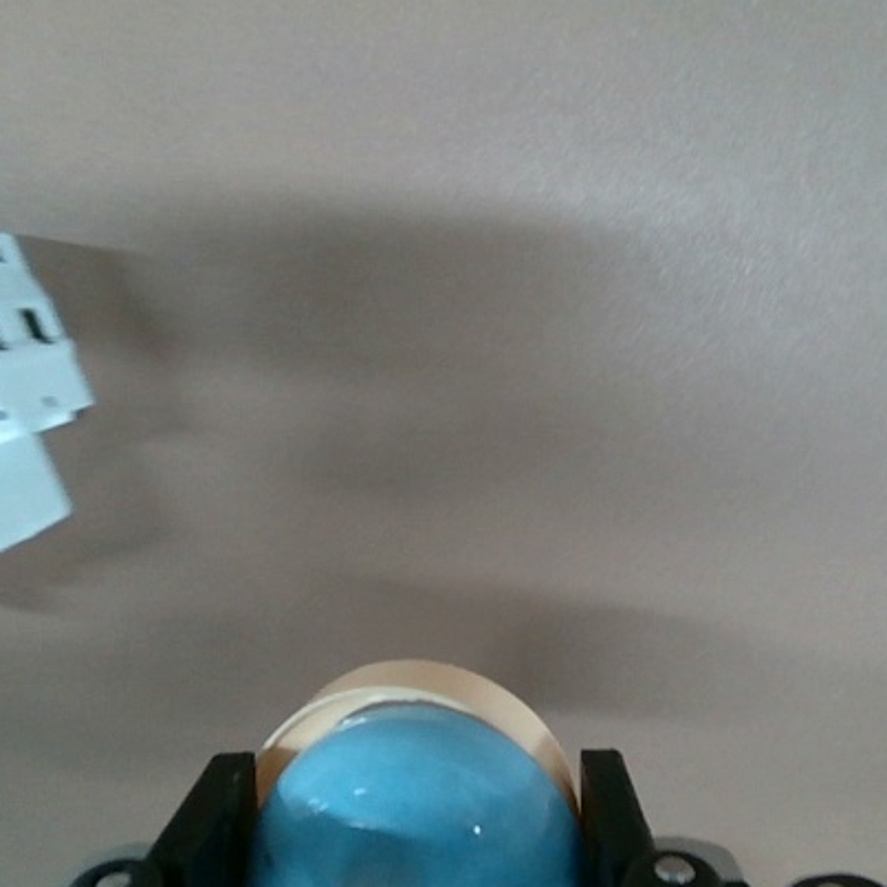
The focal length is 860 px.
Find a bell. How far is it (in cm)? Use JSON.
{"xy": [412, 872], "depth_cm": 12.5}
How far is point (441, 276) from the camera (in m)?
0.19
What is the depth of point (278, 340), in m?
0.19
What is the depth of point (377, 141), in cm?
18.1
